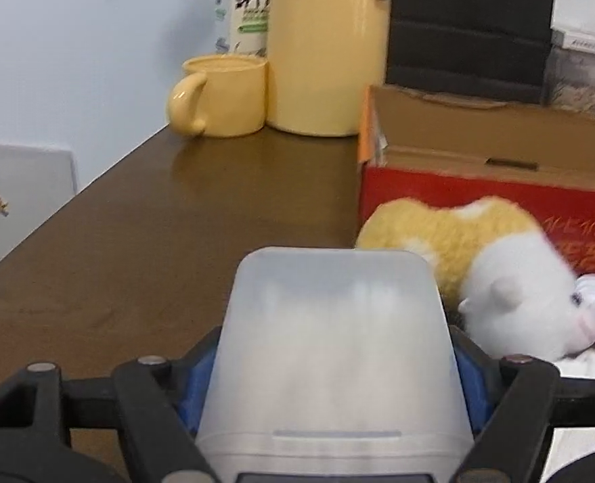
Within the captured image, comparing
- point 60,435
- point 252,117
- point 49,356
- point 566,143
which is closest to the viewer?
point 60,435

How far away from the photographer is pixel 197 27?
2.535 ft

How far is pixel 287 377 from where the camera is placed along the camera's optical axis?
0.12 meters

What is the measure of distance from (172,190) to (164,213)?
0.04m

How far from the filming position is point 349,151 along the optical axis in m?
0.52

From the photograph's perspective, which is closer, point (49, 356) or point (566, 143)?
point (49, 356)

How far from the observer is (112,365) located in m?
0.24

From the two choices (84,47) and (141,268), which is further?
(84,47)

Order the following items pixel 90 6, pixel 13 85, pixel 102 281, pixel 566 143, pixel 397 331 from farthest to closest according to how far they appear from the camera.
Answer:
pixel 13 85 > pixel 90 6 > pixel 566 143 > pixel 102 281 > pixel 397 331

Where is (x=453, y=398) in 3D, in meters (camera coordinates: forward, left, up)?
(0.108, -0.035, -0.036)

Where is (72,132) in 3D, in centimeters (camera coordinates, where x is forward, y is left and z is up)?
(91.5, 44.9, 20.7)

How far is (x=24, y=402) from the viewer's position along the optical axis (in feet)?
0.29

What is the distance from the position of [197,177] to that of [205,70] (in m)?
0.14

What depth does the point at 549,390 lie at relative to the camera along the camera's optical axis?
3.33 inches

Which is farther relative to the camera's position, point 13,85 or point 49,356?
point 13,85

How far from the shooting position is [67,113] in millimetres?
896

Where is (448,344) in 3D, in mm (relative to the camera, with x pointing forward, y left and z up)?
(121, -37, -26)

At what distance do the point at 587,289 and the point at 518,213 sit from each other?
0.243 feet

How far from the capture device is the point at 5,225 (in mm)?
1055

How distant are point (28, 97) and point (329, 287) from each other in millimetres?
989

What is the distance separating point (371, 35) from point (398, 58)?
138mm

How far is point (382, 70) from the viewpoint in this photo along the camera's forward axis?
21.51 inches
